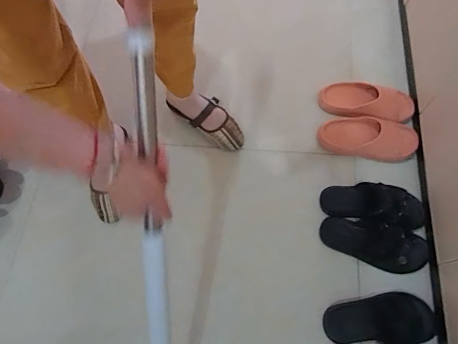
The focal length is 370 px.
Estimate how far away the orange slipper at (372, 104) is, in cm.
100.7
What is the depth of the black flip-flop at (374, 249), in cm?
85.0
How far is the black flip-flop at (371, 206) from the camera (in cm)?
88.5
